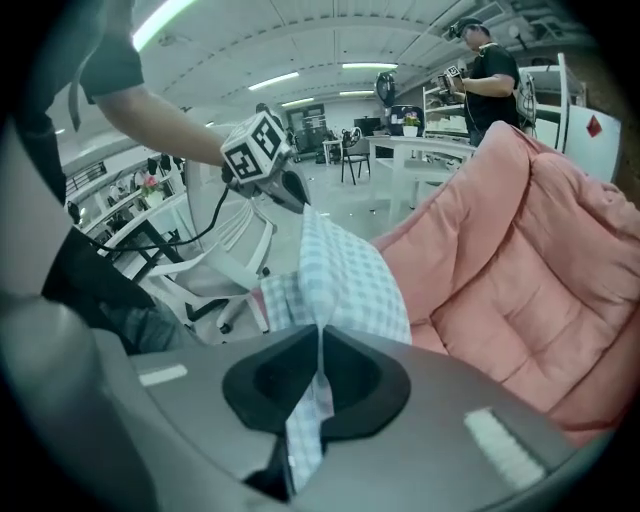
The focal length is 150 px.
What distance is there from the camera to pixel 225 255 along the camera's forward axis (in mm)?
439

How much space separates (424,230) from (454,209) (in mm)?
76

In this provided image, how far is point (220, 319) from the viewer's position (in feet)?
2.46

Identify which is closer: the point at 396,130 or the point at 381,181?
the point at 396,130

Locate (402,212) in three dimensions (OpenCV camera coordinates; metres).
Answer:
(0.891, -0.435, 1.586)

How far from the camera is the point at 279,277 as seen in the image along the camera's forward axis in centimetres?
24.6

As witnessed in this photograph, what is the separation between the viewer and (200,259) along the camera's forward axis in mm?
369

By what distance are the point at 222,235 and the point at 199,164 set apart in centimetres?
24.1

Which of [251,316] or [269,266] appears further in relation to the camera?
[269,266]

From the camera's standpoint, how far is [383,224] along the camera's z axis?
4.761ft

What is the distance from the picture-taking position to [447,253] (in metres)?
0.24

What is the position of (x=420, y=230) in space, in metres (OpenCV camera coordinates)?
(0.181, -0.038, 0.255)

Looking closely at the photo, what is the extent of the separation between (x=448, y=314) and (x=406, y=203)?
1.83 meters

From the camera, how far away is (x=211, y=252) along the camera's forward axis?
0.39 meters

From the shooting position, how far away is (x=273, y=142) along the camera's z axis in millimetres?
193

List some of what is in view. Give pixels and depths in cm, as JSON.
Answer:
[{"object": "white swivel chair", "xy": [215, 266], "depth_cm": 41.2}]

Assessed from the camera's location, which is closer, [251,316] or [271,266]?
[251,316]

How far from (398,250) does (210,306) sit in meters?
1.18
